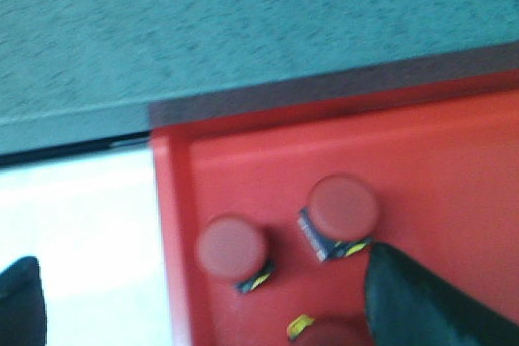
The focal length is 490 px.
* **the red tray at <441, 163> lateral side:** Right.
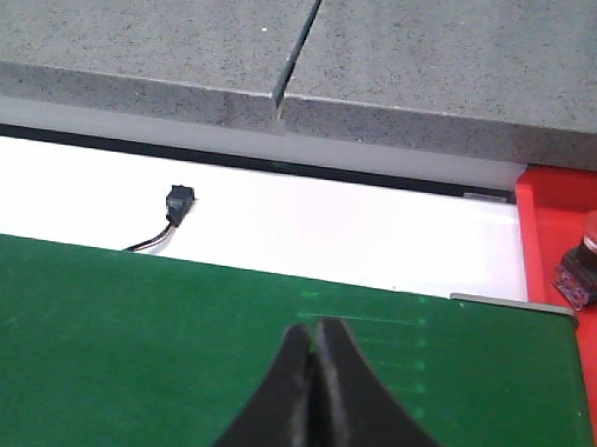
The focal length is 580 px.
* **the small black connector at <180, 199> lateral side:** Left.
